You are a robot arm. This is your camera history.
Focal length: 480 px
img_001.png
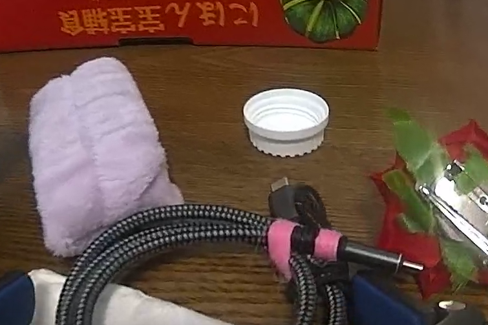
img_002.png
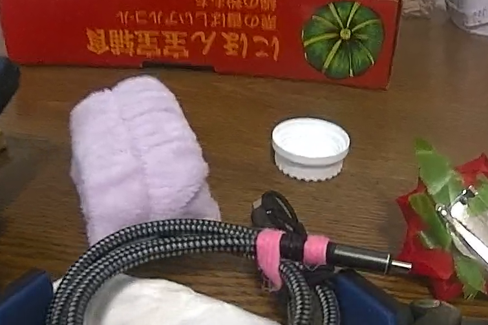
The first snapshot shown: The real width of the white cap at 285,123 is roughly 3.9 centimetres.
